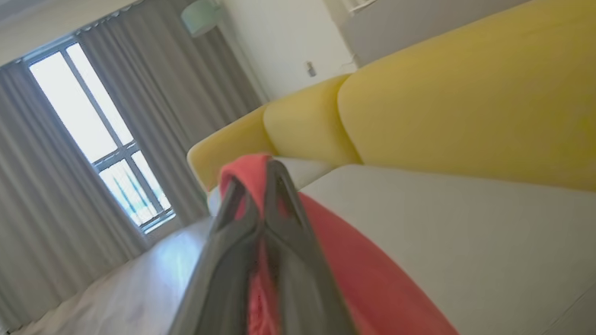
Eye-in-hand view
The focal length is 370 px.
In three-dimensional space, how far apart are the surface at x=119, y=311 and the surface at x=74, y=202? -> 135.6 cm
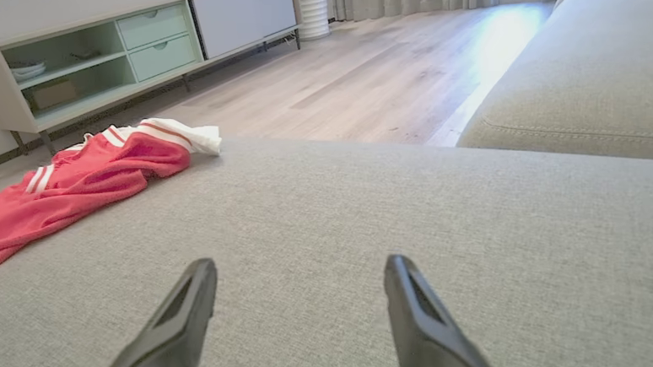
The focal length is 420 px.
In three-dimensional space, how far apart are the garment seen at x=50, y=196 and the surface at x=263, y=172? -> 20.3 cm
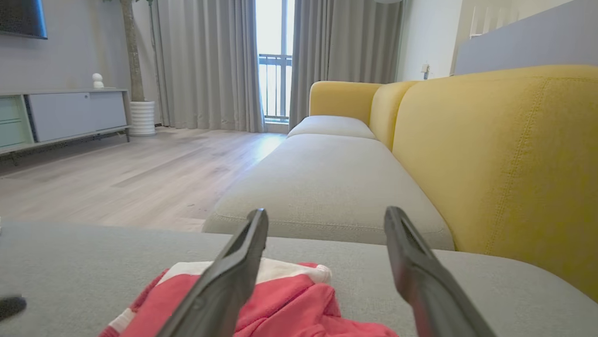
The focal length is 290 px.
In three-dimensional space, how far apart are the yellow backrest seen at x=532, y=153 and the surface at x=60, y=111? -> 277.7 cm
